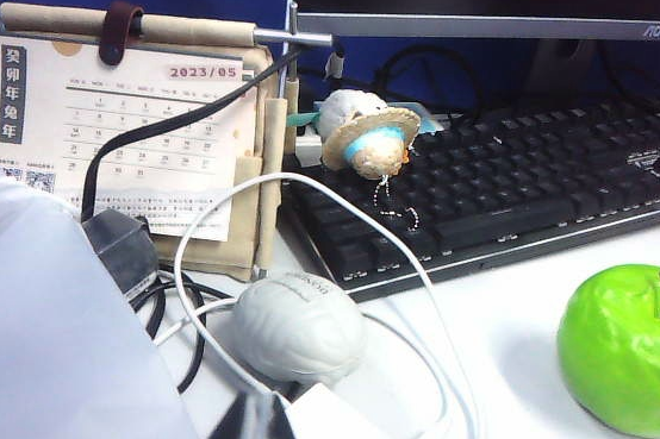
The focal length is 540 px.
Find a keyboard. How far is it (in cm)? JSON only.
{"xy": [498, 190], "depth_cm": 40.4}
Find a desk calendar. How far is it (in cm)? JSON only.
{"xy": [56, 101], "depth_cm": 33.9}
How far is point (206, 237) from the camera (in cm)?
34.1
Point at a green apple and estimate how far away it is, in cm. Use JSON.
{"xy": [620, 333], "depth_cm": 25.1}
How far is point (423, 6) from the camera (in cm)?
40.1
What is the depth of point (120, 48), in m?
0.329
